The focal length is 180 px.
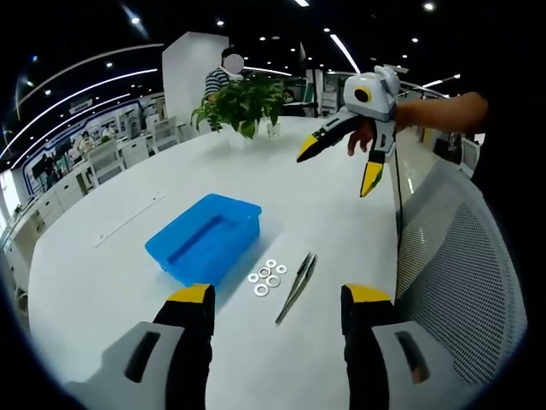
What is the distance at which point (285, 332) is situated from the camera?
172mm

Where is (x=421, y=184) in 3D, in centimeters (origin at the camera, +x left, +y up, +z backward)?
(-30.3, 4.7, -28.7)

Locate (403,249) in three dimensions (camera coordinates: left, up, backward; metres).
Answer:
(-0.252, -0.086, -0.288)

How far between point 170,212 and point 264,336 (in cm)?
34.9

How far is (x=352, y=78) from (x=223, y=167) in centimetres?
49.0

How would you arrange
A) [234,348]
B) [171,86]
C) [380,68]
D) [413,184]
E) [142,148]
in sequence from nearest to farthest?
1. [234,348]
2. [380,68]
3. [142,148]
4. [413,184]
5. [171,86]

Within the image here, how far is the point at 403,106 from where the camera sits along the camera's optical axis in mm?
226

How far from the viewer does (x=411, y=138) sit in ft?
13.512

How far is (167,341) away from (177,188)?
0.516 metres

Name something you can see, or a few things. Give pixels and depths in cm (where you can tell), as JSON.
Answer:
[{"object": "washers", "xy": [270, 279], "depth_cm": 23.7}, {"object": "mesh office chair", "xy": [460, 282]}]

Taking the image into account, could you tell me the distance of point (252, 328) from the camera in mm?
177

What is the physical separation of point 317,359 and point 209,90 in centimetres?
168.5

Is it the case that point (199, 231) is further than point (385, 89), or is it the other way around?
point (199, 231)

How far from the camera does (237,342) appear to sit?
160 millimetres

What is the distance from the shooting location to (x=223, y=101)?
59.3 cm

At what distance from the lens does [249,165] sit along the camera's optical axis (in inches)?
23.01

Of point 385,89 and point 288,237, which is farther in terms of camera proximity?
point 288,237

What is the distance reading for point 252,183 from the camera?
18.77 inches
